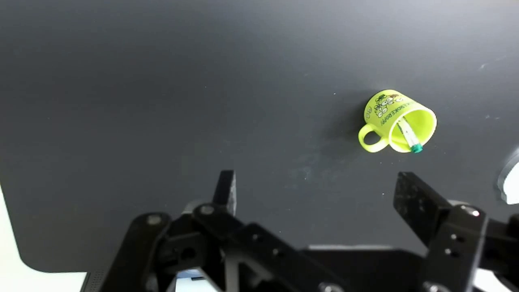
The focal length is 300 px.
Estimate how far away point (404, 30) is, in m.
0.524
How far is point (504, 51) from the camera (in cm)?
58.4
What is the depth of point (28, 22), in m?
0.416
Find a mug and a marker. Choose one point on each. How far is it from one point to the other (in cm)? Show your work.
Mug: pixel (383, 107), depth ~ 54.1 cm
Marker: pixel (410, 135), depth ~ 52.6 cm
Gap across the image ~ 6.7 cm
Depth gap = 54.1 - 52.6 = 1.5 cm
Total distance = sqrt(gap across the image**2 + depth gap**2) = sqrt(6.7**2 + 1.5**2) = 6.9 cm
